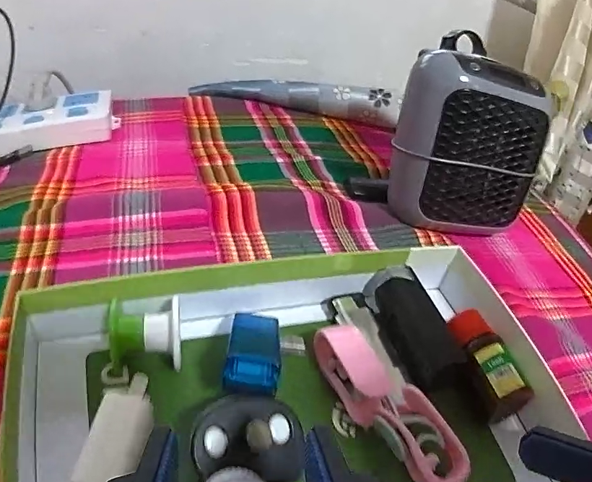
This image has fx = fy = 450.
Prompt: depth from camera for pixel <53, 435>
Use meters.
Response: 0.152 m

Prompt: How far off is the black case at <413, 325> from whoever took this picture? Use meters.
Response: 0.208 m

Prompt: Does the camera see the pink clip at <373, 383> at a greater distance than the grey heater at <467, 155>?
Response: no

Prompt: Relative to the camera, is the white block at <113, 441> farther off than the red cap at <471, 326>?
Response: no

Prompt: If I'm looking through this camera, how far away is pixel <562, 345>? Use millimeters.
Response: 254 mm

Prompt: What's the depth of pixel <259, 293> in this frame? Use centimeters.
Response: 21.9 cm

